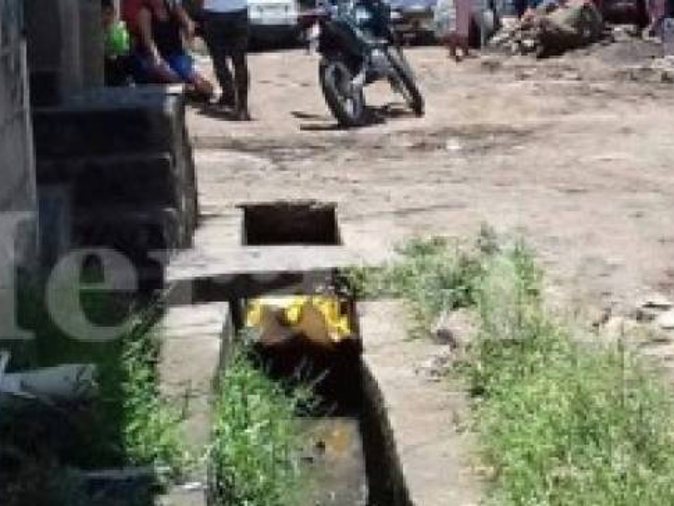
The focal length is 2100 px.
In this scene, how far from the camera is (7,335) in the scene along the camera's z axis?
6.72m

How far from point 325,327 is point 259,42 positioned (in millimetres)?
21123

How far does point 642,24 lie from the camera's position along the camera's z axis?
82.8ft

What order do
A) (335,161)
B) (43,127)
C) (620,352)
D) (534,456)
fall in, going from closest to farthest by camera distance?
(534,456), (620,352), (43,127), (335,161)

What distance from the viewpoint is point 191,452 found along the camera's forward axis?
628 centimetres

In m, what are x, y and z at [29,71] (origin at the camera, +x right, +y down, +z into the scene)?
(-1.40, -0.83, 9.56)

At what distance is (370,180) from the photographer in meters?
13.4

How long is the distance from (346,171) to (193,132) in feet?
9.19

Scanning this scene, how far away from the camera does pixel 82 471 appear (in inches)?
233

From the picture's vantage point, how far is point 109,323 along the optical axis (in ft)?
25.4

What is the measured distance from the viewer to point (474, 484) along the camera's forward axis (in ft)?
20.2

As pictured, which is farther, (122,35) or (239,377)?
(122,35)

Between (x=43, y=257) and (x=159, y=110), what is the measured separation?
100 cm

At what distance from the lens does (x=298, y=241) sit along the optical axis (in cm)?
1080

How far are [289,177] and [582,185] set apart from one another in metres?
1.97

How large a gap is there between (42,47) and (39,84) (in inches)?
9.5

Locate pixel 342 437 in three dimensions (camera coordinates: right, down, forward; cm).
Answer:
(2, 74, 843)

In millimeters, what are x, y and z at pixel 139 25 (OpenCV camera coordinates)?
(-1457, -1677, 15508)

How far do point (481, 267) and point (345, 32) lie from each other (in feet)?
24.9

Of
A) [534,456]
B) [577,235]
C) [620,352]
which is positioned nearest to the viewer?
[534,456]

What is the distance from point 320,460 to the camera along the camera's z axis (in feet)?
26.4

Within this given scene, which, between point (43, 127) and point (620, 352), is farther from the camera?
point (43, 127)

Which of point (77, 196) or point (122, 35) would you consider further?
point (122, 35)
